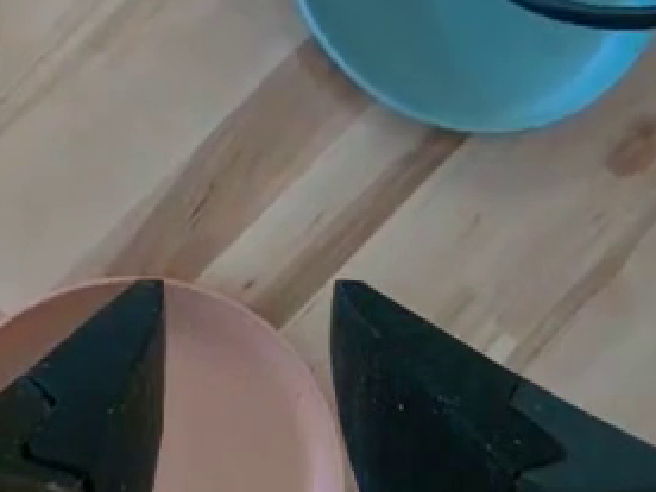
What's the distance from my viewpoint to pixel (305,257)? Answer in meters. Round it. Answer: 0.37 m
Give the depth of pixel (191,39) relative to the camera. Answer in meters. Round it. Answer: 0.35 m
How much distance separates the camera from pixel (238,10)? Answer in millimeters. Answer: 353 mm
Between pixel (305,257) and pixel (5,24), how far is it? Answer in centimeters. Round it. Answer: 18 cm
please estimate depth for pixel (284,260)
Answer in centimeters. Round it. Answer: 36 cm
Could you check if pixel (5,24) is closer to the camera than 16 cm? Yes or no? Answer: no
